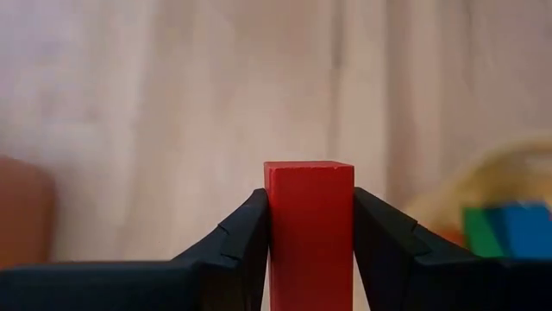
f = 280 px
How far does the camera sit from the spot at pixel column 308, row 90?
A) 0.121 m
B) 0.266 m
B
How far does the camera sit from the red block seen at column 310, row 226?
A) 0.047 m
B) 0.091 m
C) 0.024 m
B
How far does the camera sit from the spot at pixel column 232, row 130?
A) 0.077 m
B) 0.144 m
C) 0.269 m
C
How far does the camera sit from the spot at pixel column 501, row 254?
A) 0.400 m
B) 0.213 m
B
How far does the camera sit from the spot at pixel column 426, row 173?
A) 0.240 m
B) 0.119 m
A
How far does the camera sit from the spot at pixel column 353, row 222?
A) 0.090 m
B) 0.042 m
A
